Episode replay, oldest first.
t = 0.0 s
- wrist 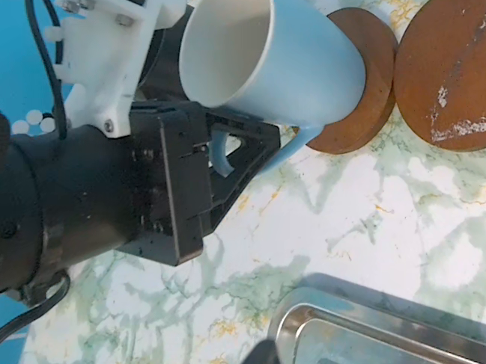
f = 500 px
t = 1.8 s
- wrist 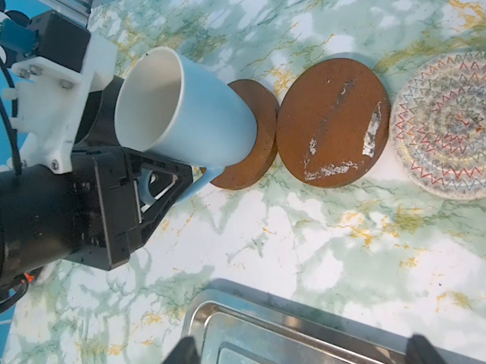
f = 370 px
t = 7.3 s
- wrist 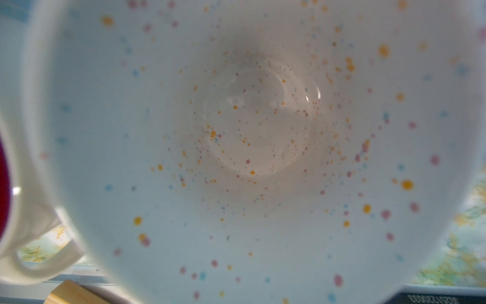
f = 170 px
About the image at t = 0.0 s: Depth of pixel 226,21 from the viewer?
The camera is 35 centimeters from pixel 226,21.

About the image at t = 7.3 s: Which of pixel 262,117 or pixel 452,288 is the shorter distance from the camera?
Pretty sure it's pixel 262,117.

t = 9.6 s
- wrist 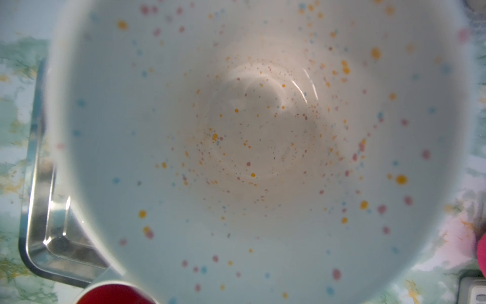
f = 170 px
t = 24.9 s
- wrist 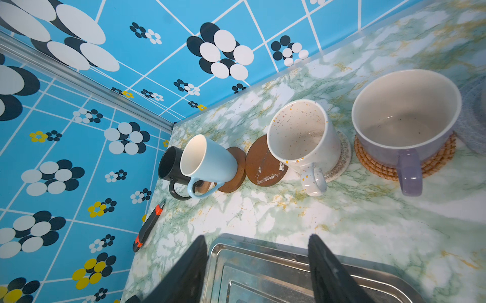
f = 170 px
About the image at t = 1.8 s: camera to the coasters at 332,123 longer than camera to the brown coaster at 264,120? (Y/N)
N.

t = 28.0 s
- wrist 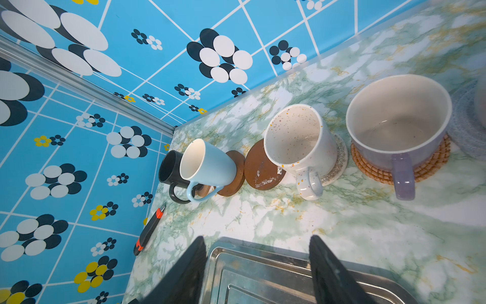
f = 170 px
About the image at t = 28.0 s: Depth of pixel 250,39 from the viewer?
It's roughly 41 centimeters from the lens.

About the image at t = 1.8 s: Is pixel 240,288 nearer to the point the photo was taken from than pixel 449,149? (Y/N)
N.

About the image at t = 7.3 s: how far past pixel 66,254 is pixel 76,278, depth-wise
Pixel 76,278 is 6 centimeters farther back.

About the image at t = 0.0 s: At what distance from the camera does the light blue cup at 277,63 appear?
Close to 29 centimeters.

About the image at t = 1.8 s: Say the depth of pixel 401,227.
The camera is 26 centimeters from pixel 401,227.

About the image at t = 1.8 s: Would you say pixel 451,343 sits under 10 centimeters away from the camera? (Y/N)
N.

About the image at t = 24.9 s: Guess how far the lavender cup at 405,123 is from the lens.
The camera is 23 centimeters from the lavender cup at 405,123.

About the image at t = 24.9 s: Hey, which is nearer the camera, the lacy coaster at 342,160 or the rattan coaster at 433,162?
Should be the rattan coaster.

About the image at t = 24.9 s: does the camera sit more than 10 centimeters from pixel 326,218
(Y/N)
Y.

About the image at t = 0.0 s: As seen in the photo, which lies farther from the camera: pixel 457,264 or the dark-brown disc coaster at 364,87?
Farther: the dark-brown disc coaster at 364,87

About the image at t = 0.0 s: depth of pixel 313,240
Its depth is about 39 centimeters.

